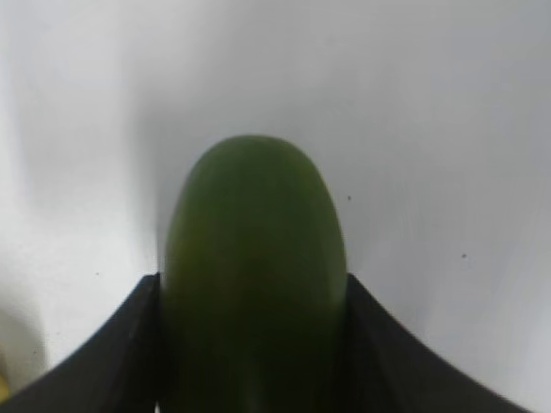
Query: Depth estimate for the cucumber at [250, 281], please. I need it in meters. Answer in a sentence.
Result: The camera's distance to the cucumber at [250, 281] comes out to 0.086 metres.
Query: To center the gripper's aim on the cucumber at [250, 281], which vertical direction in the camera picture? Answer in a sentence.
Result: In the camera picture, the vertical way to aim at the cucumber at [250, 281] is up.
